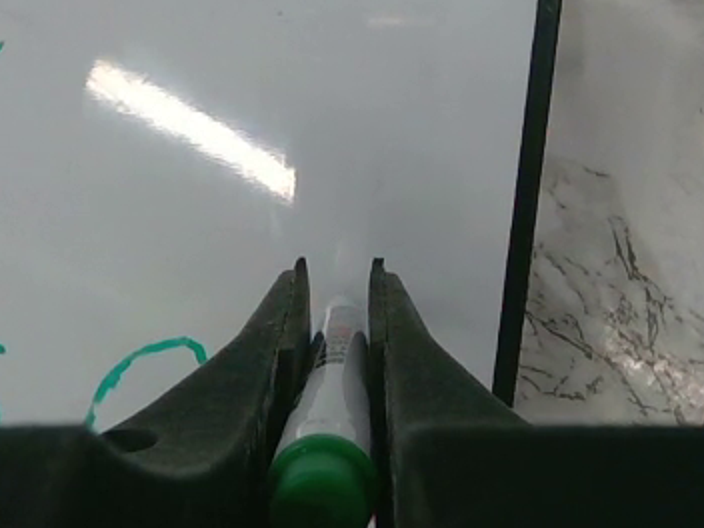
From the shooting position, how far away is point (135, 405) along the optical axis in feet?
0.700

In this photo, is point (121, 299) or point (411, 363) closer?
point (411, 363)

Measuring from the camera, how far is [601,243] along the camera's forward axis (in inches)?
9.85

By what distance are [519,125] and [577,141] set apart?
72 mm

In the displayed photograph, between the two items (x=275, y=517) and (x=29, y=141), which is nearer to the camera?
(x=275, y=517)

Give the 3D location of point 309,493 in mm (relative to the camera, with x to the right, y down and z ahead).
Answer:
(-4, 22, 79)

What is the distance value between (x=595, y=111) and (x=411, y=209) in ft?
0.309

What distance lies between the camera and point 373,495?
0.263 feet

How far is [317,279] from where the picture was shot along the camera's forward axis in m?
0.203

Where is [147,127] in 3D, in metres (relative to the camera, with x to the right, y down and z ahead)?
(-0.051, -0.034, 0.196)

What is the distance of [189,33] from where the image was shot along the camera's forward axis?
0.190 m

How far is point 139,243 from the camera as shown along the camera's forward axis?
203mm

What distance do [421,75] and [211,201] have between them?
6.2 centimetres

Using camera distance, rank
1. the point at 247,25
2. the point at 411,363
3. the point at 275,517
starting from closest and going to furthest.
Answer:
the point at 275,517 < the point at 411,363 < the point at 247,25

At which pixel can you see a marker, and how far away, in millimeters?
[327,473], 79 millimeters

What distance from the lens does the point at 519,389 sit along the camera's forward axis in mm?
252

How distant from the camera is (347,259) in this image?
0.202 metres

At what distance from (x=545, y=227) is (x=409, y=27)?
96 millimetres
